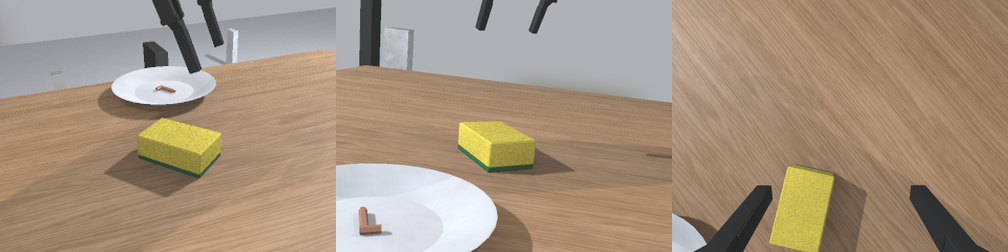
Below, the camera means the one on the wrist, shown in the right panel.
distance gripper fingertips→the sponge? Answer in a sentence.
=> That's about 6.2 inches.
